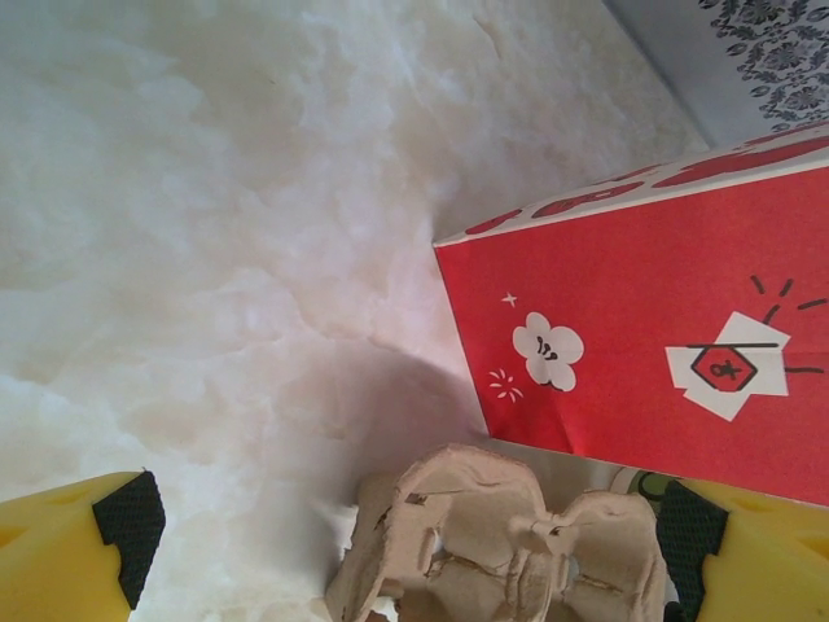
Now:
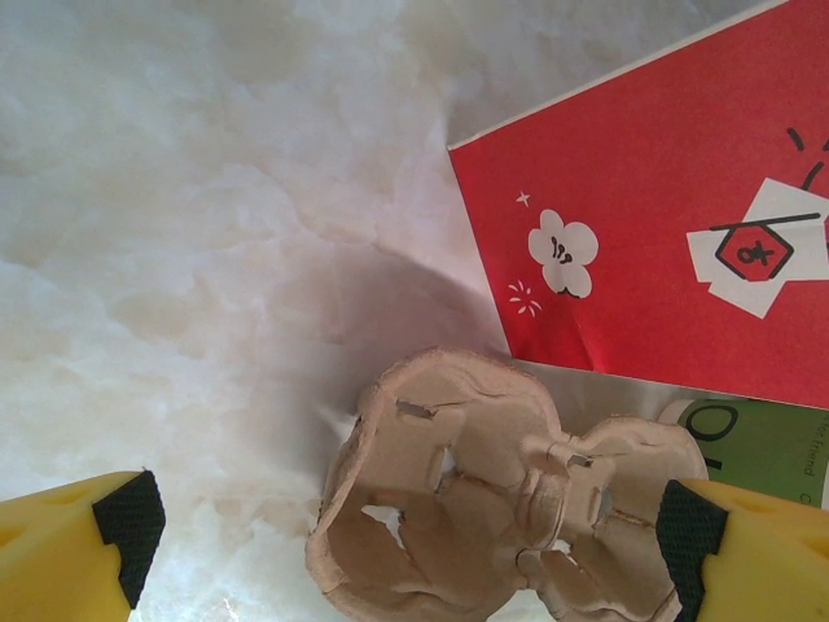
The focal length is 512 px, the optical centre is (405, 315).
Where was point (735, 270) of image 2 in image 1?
[707, 381]
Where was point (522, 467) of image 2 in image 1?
[510, 547]
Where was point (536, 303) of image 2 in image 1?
[518, 391]
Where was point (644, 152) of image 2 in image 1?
[628, 276]
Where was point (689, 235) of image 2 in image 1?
[668, 348]
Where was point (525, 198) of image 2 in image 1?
[511, 299]
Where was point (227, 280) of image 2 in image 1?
[236, 383]
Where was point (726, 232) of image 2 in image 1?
[700, 350]
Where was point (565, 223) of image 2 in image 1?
[552, 326]
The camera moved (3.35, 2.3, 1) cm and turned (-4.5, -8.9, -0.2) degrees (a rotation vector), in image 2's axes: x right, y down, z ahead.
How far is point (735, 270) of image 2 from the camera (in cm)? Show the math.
In image 1: (707, 381)
Lens distortion: small
With the camera's turn undone = (707, 381) rotated by (4.5, 8.9, 0.2) degrees = (823, 347)
Parallax in x = 823 - 735 = 88 px
Pixels from centre = 823 - 405 = 418 px
Depth = (focal length * move right - pixels from centre * move ahead) / parallax = (512 * 3.35 - 418 * 1) / 88 = (1715.2 - 418) / 88 = 1297.2 / 88 = 14.7 cm
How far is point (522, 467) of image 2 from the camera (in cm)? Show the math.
In image 1: (510, 547)
Lens distortion: small
With the camera's turn undone = (510, 547) rotated by (4.5, 8.9, 0.2) degrees = (591, 510)
Parallax in x = 591 - 522 = 69 px
Pixels from centre = 591 - 405 = 186 px
Depth = (focal length * move right - pixels from centre * move ahead) / parallax = (512 * 3.35 - 186 * 1) / 69 = (1715.2 - 186) / 69 = 1529.2 / 69 = 22.2 cm
